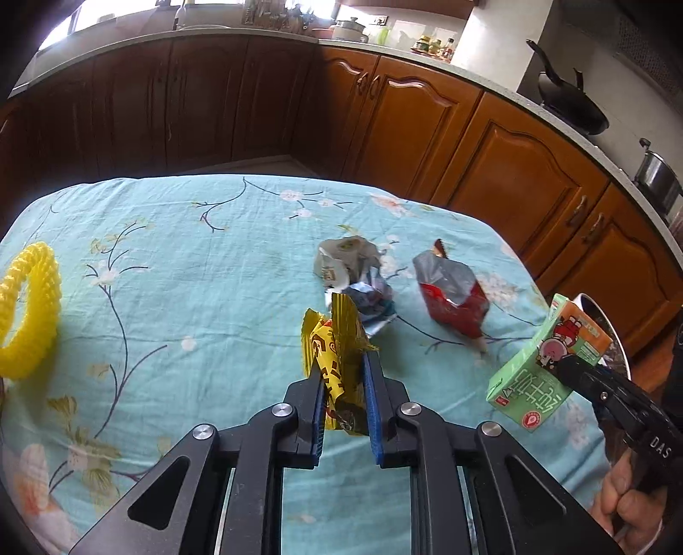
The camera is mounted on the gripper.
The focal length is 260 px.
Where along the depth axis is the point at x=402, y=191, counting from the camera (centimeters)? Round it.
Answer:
That's 94 cm.
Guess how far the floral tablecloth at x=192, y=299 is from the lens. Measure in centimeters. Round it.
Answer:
Estimated at 17 cm.
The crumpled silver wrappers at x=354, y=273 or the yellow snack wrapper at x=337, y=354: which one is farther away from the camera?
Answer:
The crumpled silver wrappers is the more distant one.
